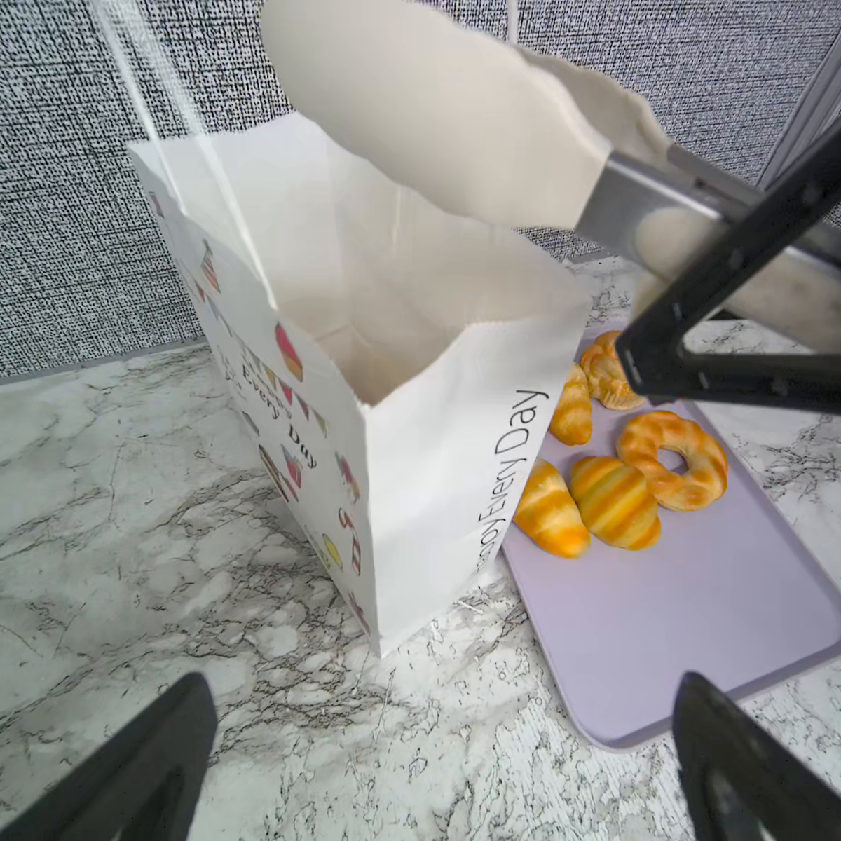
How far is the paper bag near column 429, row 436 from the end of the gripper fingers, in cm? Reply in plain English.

The paper bag near column 429, row 436 is located 10.8 cm from the end effector's fingertips.

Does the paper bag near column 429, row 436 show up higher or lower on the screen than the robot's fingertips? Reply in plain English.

In the camera image, the paper bag near column 429, row 436 appears higher than the robot's fingertips.

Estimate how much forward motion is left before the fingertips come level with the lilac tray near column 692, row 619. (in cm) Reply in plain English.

The forward offset of the lilac tray near column 692, row 619 from the gripper's fingertips along the approach axis is 22.1 cm.

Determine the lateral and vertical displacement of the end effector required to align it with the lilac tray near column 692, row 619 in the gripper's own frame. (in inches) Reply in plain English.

Aligning the claw with the lilac tray near column 692, row 619 in the end effector's frame takes 8.5 in to the right and 8.6 in down.

